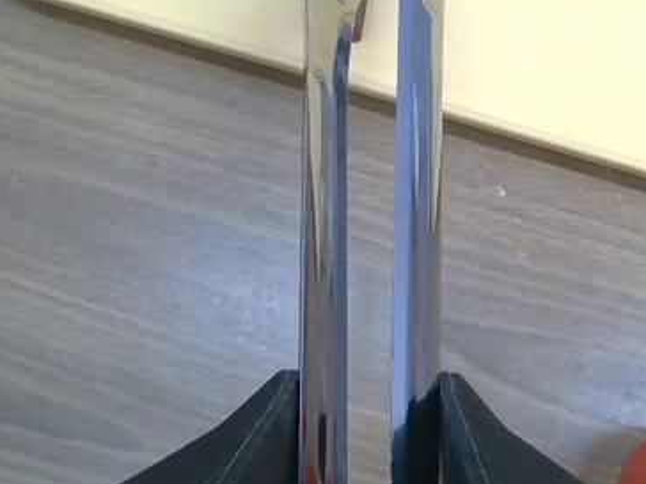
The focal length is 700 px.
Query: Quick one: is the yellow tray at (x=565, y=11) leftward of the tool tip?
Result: nope
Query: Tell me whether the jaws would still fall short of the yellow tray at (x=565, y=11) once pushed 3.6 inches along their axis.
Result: yep
